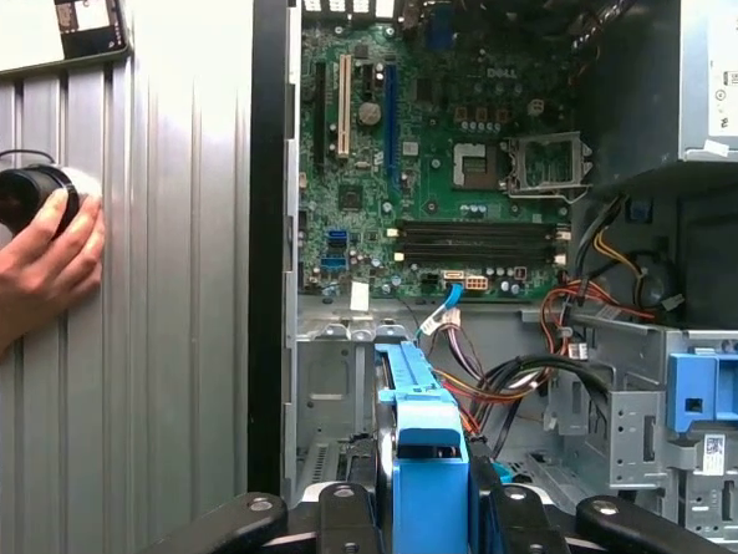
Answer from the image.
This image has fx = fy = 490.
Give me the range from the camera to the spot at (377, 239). Approximately 43.5 centimetres
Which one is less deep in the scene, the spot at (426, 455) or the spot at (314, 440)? The spot at (426, 455)
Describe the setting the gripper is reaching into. an open desktop computer case
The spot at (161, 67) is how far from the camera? Approximately 44.9 centimetres
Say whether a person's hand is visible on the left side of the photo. yes
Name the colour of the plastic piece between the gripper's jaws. light blue
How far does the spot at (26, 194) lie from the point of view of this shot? Approximately 40.0 centimetres
